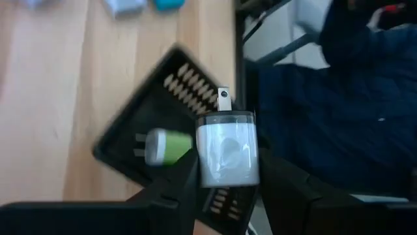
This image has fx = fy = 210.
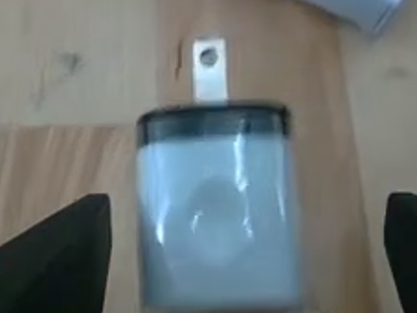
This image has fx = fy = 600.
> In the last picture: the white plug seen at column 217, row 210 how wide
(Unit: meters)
About 0.027 m across.
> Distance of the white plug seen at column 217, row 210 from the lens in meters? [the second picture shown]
It's 0.097 m away.
